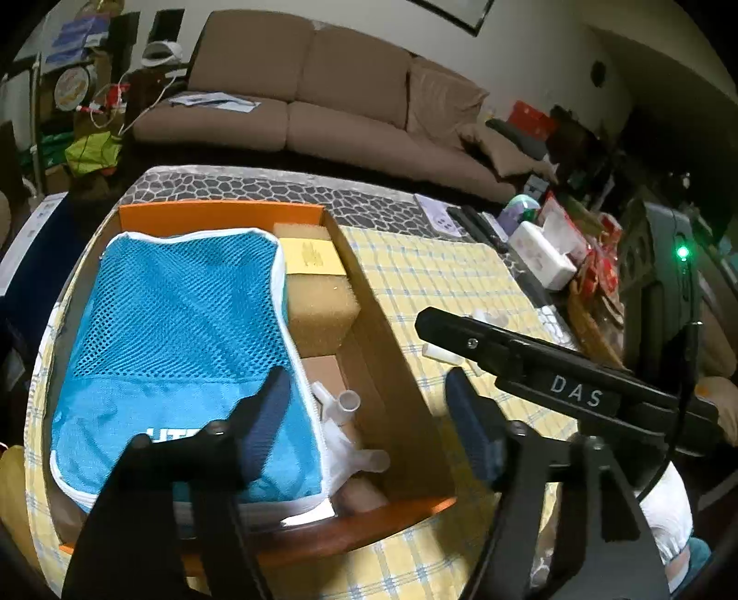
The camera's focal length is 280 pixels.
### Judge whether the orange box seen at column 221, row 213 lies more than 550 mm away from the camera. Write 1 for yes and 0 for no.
0

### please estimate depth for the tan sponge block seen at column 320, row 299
227 mm

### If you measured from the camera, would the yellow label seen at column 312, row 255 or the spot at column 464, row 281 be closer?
the yellow label seen at column 312, row 255

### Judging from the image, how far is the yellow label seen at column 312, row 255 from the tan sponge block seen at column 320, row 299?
49 mm

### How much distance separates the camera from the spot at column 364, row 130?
1039 mm

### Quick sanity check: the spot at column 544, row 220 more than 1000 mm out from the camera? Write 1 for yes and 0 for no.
0

